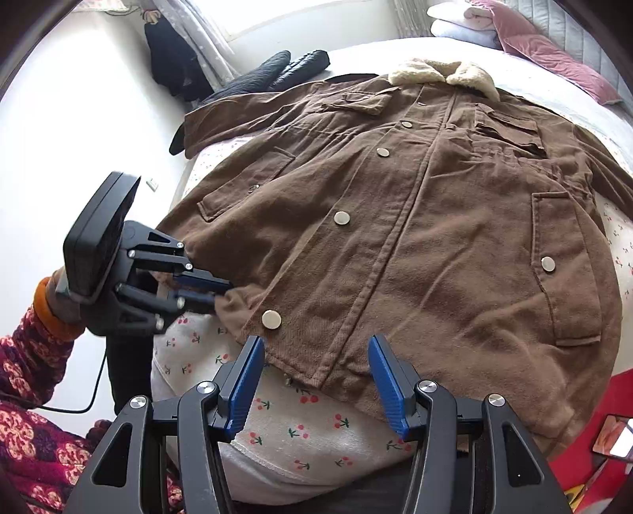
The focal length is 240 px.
real distance the point at (469, 295) to the point at (461, 238): 51 mm
distance from camera to the point at (148, 305): 160 mm
farther object (the point at (306, 74) | the point at (469, 295)): the point at (306, 74)
